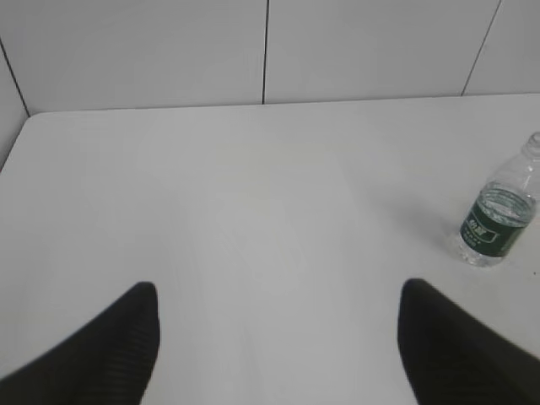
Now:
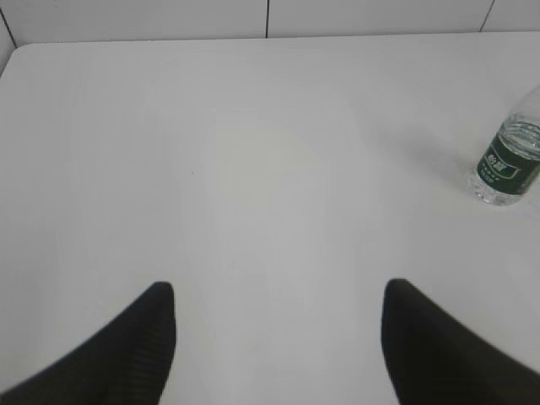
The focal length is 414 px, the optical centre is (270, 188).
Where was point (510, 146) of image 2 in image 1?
[488, 212]
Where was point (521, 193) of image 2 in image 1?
[501, 256]
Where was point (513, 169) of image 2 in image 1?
[492, 233]
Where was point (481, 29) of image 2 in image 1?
[463, 93]
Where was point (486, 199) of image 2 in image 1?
[470, 261]
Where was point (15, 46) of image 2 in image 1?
[28, 116]
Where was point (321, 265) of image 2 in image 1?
[314, 329]
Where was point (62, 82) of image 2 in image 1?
[72, 149]
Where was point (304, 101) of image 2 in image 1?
[297, 164]
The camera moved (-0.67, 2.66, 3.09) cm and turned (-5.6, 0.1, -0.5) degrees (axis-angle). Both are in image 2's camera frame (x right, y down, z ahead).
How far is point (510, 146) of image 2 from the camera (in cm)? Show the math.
Match in image 1: (488, 212)
Lens distortion: small
Corrected for the turn = (488, 212) rotated by (5.6, -0.1, 0.5) degrees = (487, 173)
Disparity in y = 173 - 146 = 27 px
Pixels from centre = 173 - 188 = -15 px
Depth = (focal length · move down - pixels from centre · move ahead) / disparity = (414 · 2.66 - (-15) · 3.09) / 27 = (1101.24 - (-46.35)) / 27 = 1147.59 / 27 = 42.5 cm
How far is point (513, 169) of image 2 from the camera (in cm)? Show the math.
Match in image 1: (492, 233)
Lens distortion: small
Corrected for the turn = (492, 233) rotated by (5.6, -0.1, 0.5) degrees = (490, 194)
Disparity in y = 194 - 169 = 25 px
Pixels from centre = 194 - 188 = 6 px
Depth = (focal length · move down - pixels from centre · move ahead) / disparity = (414 · 2.66 - 6 · 3.09) / 25 = (1101.24 - 18.54) / 25 = 1082.7 / 25 = 43.3 cm
